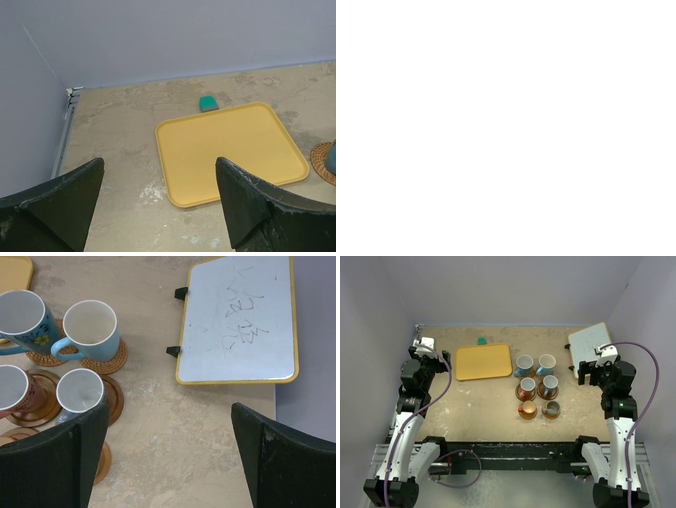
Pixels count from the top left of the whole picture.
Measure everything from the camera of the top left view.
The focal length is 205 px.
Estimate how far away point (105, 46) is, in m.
0.560
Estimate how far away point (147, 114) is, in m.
0.562
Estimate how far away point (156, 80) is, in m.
0.646
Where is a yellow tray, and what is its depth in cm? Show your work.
Pixel: (231, 149)
Opposite edges: (161, 168), (290, 136)
Size in pixels = √((290 − 161)² + (168 − 136)²) = 133 px
Real size ≈ 31.0 cm
Distance from the camera = focal length × real size ÷ size in pixels = 205 × 31.0 ÷ 133 = 47.8 cm
